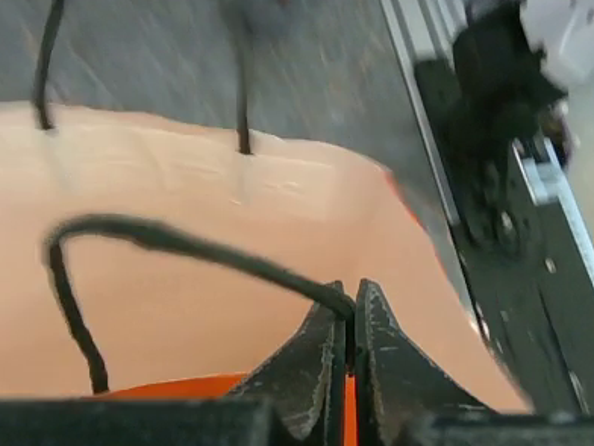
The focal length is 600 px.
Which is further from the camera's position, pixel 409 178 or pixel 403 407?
pixel 409 178

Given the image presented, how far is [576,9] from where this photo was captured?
0.376m

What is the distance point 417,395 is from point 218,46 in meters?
0.529

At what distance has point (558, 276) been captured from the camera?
500 mm

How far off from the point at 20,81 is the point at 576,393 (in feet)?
1.749

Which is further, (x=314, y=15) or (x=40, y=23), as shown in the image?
(x=314, y=15)

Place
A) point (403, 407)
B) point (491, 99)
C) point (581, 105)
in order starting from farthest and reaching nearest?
point (581, 105) → point (491, 99) → point (403, 407)

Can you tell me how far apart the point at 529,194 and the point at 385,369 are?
1.581 ft

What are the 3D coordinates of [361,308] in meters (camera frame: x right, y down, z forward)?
(0.014, 0.018, 0.125)

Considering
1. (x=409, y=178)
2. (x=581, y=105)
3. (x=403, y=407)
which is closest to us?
(x=403, y=407)

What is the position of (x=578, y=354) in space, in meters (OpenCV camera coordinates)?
(0.234, 0.109, 0.473)

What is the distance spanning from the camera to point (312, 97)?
1.819 feet

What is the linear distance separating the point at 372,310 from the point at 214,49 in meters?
0.487

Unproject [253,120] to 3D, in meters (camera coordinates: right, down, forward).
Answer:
(-0.038, -0.091, 0.538)

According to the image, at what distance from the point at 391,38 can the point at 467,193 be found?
0.185 metres

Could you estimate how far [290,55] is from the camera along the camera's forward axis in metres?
0.571

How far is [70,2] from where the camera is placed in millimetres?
570

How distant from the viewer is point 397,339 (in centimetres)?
10.6

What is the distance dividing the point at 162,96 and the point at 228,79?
6.0 cm

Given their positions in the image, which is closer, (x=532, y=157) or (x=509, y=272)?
(x=509, y=272)

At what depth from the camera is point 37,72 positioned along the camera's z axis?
0.534m

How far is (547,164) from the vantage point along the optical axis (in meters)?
0.548

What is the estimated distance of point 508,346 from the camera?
474mm
